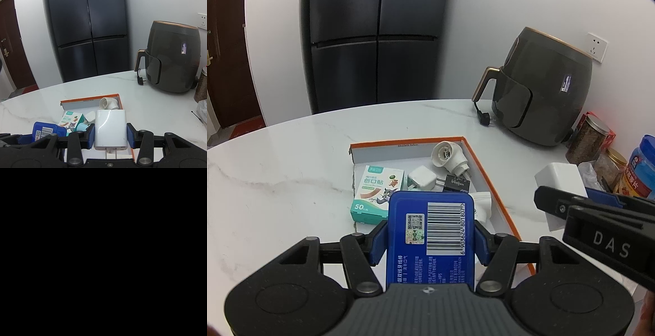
Need the closer of the white charger located at [110, 128] and the point at [22, 71] to the camera. The white charger located at [110, 128]
Need the closer of the point at [57, 141] and the point at [34, 17] to the camera. The point at [57, 141]
Need the closer of the point at [76, 13] and the point at [10, 122] to the camera. The point at [10, 122]
